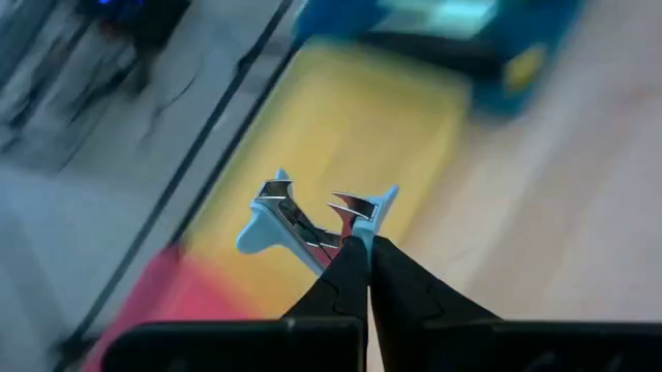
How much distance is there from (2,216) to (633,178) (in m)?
3.48

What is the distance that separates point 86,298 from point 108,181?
2.253 ft

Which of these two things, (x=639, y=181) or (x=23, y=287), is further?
(x=23, y=287)

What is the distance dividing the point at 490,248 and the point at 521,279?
0.03 metres

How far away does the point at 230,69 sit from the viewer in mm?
1855

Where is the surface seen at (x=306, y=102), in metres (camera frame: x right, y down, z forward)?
(-0.034, -0.108, 0.415)

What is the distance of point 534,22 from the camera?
0.33 meters

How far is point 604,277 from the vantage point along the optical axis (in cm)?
25.2

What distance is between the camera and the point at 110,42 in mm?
2131

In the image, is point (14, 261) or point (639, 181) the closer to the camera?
point (639, 181)

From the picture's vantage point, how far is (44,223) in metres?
2.21

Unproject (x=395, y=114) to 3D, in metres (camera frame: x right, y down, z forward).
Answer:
(0.067, -0.082, 0.362)

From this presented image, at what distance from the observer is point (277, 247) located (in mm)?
377

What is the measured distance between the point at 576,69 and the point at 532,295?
0.21m

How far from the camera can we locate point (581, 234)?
10.46 inches

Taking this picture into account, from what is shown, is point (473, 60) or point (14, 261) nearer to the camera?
point (473, 60)

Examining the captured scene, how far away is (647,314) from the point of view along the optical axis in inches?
9.32
